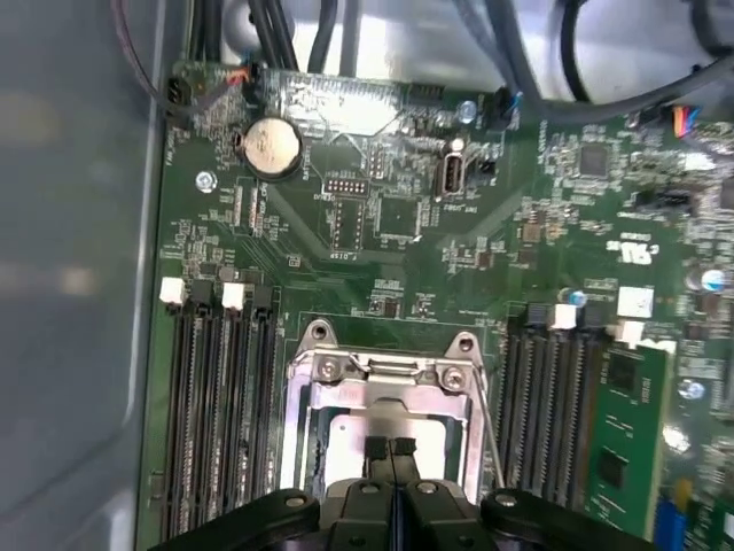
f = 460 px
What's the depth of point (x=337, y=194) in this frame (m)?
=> about 0.171 meters
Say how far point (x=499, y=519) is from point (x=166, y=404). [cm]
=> about 12.3 centimeters
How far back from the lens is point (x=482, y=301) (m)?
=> about 0.174 meters
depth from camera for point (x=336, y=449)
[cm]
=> about 16.4 centimeters
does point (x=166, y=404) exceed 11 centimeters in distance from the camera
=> yes
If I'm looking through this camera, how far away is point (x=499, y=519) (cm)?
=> about 10.1 centimeters
